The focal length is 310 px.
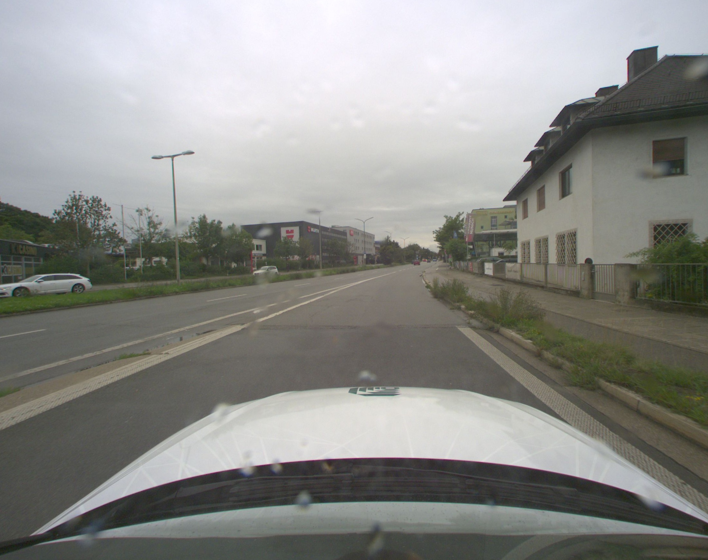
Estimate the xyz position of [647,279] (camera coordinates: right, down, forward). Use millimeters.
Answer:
(8125, -27, 8146)

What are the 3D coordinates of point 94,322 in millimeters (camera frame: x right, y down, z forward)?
(-7636, 1223, 9695)

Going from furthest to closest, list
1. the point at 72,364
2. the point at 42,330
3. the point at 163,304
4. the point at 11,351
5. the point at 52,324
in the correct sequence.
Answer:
the point at 163,304 → the point at 52,324 → the point at 42,330 → the point at 11,351 → the point at 72,364

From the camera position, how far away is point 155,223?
38990 mm

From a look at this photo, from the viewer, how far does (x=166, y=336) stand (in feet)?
24.7

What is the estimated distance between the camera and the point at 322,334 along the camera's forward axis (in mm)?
6985

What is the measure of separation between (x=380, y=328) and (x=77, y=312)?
37.5 ft

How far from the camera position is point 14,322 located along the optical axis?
9.88 meters

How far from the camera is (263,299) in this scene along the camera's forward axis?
1503 centimetres

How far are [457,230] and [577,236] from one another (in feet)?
188

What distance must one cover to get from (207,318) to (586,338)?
9668mm

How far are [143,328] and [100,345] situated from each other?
1737mm

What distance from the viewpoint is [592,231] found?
39.0 ft

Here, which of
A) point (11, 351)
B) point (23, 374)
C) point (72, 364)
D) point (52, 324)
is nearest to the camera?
point (23, 374)

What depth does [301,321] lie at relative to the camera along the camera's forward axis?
879cm

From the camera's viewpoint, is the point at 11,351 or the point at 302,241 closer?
the point at 11,351

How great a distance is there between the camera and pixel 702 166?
10549 mm

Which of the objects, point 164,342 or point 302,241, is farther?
point 302,241

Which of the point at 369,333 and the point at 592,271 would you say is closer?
the point at 369,333

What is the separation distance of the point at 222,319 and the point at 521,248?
2281 cm

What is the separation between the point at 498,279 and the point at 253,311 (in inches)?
648

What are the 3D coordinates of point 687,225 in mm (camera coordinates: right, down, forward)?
(12443, -1981, 10813)

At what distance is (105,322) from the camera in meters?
9.69
